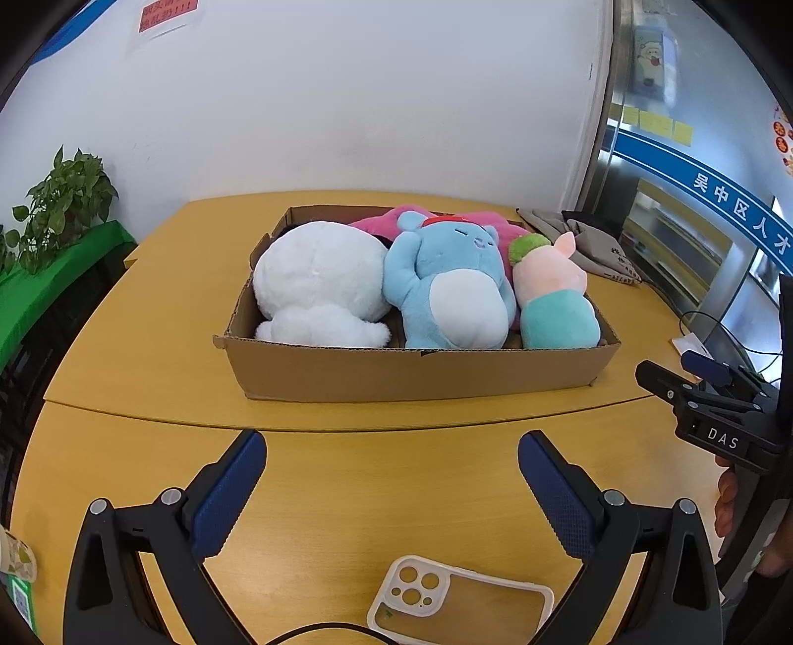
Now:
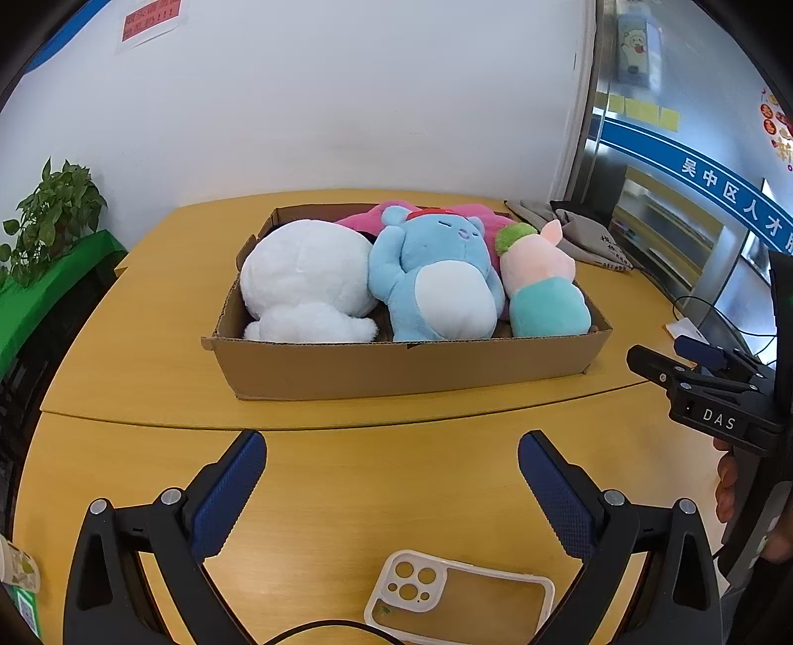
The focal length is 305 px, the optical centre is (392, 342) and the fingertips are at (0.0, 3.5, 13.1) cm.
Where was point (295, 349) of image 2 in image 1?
[307, 352]
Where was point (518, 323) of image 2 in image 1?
[528, 333]
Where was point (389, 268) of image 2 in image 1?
[404, 273]
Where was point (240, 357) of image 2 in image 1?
[251, 357]
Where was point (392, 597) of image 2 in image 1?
[395, 601]
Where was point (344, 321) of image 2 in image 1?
[357, 325]
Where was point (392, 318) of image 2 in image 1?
[405, 324]
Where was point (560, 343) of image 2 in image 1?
[570, 356]
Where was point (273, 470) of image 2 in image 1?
[278, 472]
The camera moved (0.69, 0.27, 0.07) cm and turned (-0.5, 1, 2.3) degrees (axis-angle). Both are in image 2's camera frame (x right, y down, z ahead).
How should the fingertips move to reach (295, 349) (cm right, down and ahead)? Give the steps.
Same point in image 1: (307, 352)
Lens distortion: small
Corrected for the turn = (307, 352) rotated by (0.5, -1, -2.3) degrees = (302, 353)
Parallax in x = 302 − 295 = 7 px, too small to triangulate
Depth ≈ 24.1 cm
Right of the camera ≈ -8.0 cm
Down from the camera ≈ 0.6 cm
Offset = (right, down, depth) − fingertips = (-8.0, 0.6, 24.1) − (0.0, 3.5, 13.1) = (-8.0, -2.9, 11.0) cm
Between the fingers? no
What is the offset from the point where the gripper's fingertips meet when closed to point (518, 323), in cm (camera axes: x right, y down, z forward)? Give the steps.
Same point in image 1: (528, 333)
Lens distortion: small
Corrected for the turn = (528, 333) rotated by (0.5, -1, -2.3) degrees = (521, 325)
Parallax in x = 521 − 518 = 3 px, too small to triangulate
Depth ≈ 34.5 cm
Right of the camera ≈ 15.1 cm
Down from the camera ≈ -2.4 cm
Offset = (right, down, depth) − fingertips = (15.1, -2.4, 34.5) − (0.0, 3.5, 13.1) = (15.1, -5.9, 21.4) cm
Between the fingers? no
